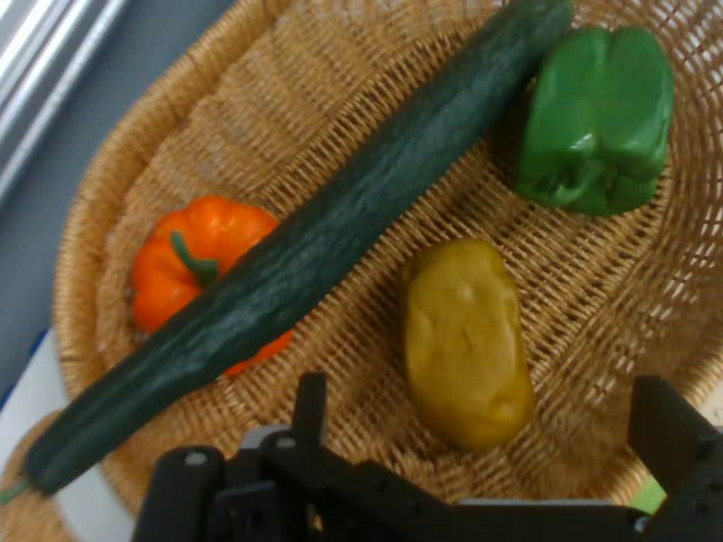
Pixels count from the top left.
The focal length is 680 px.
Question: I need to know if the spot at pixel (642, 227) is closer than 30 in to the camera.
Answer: yep

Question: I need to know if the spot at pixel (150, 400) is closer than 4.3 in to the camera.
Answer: nope

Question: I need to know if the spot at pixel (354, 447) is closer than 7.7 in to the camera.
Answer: nope

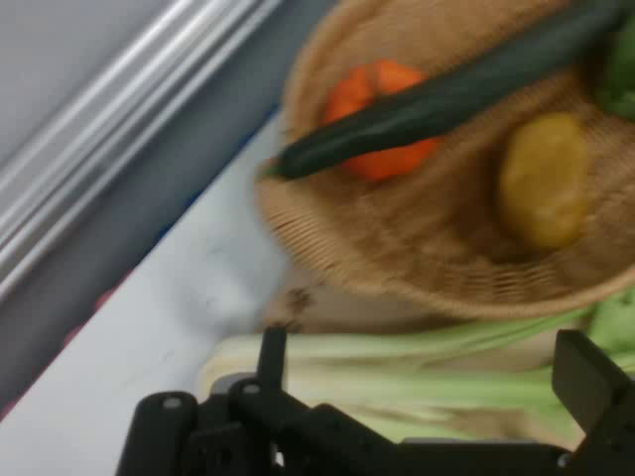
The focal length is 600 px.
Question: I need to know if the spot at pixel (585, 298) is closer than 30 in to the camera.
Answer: yep

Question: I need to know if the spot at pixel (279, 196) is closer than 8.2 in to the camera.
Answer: nope

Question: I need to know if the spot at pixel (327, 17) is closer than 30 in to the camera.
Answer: yep

